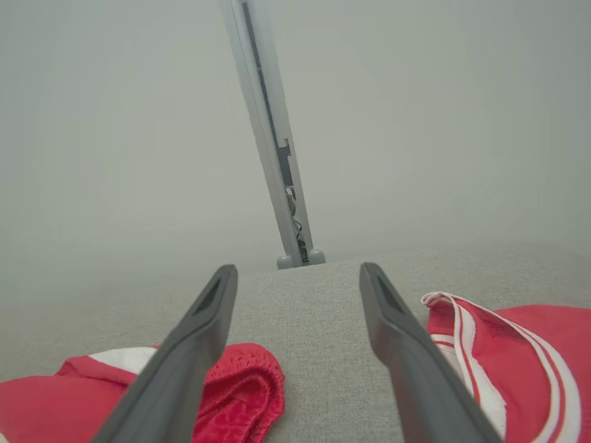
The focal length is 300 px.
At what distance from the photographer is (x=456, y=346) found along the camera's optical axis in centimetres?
19.7

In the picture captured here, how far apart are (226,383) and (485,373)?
17.4 centimetres

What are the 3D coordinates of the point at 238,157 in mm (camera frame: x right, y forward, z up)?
(-119, 645, 131)

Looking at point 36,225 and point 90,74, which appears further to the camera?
point 36,225

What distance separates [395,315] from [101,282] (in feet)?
2.907

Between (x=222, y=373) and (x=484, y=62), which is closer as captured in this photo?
(x=222, y=373)

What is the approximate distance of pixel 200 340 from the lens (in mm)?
76

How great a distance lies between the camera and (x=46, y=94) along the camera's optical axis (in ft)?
1.986

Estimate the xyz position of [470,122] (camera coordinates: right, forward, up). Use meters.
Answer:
(0.329, 0.584, 0.186)

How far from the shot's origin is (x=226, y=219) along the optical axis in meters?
0.699

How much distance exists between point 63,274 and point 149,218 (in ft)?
1.025

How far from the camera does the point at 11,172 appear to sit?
26.27 inches

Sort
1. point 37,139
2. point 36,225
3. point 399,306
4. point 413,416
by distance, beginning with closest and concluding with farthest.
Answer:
1. point 413,416
2. point 399,306
3. point 37,139
4. point 36,225

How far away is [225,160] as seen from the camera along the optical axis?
2.124ft

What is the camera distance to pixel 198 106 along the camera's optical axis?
0.608m

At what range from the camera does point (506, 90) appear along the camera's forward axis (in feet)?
1.831

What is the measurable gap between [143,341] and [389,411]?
10.40 inches

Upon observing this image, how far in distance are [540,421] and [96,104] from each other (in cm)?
77.6

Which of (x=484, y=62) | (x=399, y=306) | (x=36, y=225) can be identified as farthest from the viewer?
(x=36, y=225)

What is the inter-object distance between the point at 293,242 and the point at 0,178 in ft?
2.232

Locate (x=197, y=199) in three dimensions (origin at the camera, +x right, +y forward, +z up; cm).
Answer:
(-21.7, 68.0, 4.9)

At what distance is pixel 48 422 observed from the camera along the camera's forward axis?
0.609 feet

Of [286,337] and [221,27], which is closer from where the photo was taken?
[286,337]
